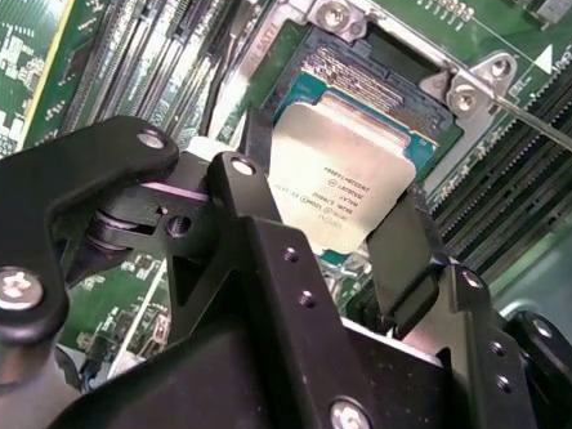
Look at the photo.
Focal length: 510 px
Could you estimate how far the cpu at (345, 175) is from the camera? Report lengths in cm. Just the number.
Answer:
14.5
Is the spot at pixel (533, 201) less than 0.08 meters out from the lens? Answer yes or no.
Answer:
no
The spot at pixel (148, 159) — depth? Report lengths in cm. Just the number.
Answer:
9.8
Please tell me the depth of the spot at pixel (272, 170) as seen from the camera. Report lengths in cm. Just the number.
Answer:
14.3
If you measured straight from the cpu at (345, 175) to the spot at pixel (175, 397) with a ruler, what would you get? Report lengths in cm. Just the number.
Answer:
9.5
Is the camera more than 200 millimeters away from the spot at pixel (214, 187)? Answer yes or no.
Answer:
no
